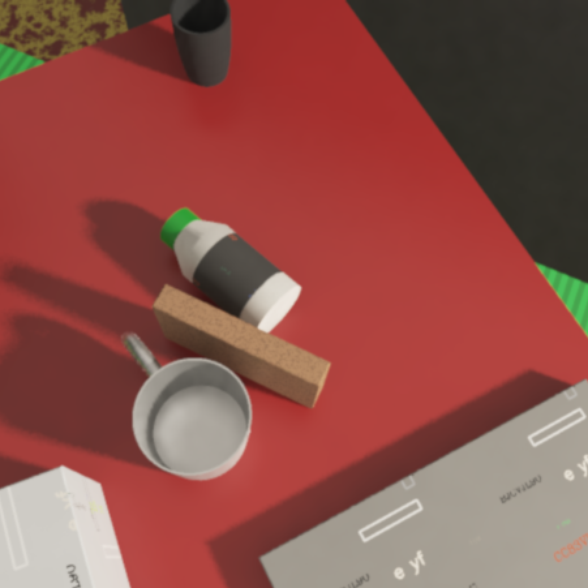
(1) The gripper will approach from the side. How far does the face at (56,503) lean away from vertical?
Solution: 90°
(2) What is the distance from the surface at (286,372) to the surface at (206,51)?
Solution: 26 centimetres
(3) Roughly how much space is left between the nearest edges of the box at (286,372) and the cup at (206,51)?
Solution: 20 centimetres
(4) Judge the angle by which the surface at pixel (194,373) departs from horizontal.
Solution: 86°
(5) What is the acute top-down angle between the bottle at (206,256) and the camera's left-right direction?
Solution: 42°
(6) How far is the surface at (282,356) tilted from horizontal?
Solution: 0°
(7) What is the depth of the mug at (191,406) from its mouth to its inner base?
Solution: 5 centimetres
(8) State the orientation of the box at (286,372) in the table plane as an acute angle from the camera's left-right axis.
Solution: 26°
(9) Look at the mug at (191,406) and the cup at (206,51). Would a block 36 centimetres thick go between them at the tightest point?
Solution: no
